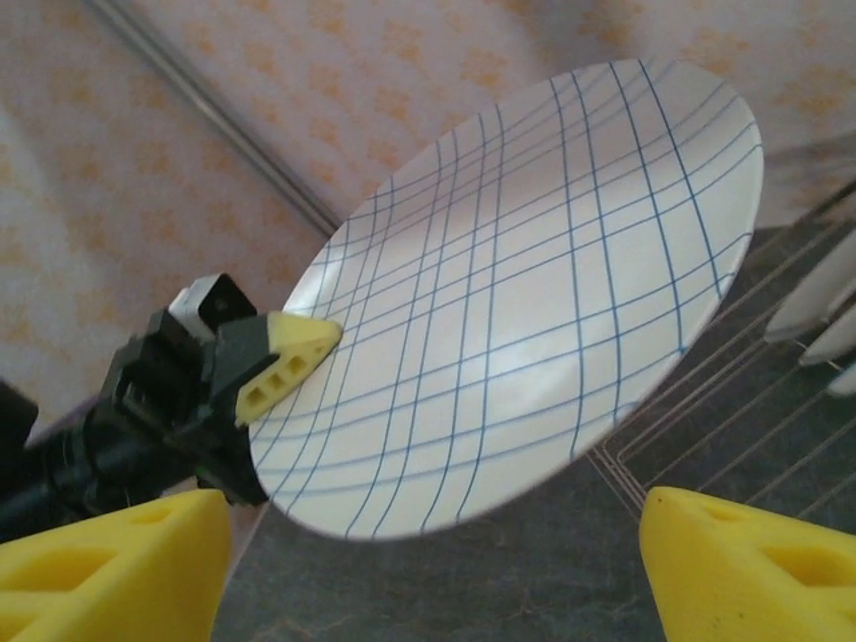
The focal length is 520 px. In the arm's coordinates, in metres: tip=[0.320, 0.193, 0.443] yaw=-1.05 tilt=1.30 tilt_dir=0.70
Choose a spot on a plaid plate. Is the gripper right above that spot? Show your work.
Plaid plate: at (522, 294)
Going straight down, the gripper lands at: (558, 598)
Offset right in the picture ≈ 0.003 m
Offset up in the picture ≈ 0.109 m
Picture right, in the arm's axes = (cos(yaw), sin(yaw)) = (cos(-1.05), sin(-1.05)) = (0.498, -0.867)
Picture up, in the arm's axes = (-sin(yaw), cos(yaw)) = (0.867, 0.498)
Move = offset right · picture right + offset up · picture up = 0.003 · (0.498, -0.867) + 0.109 · (0.867, 0.498) = (0.096, 0.052) m
New position = tip + move = (0.320, 0.193) + (0.096, 0.052) = (0.416, 0.245) m
Distance to move = √(0.096² + 0.052²) = 0.109 m
Lined up (within 0.02 m)? 0.109 ≥ 0.02, so no
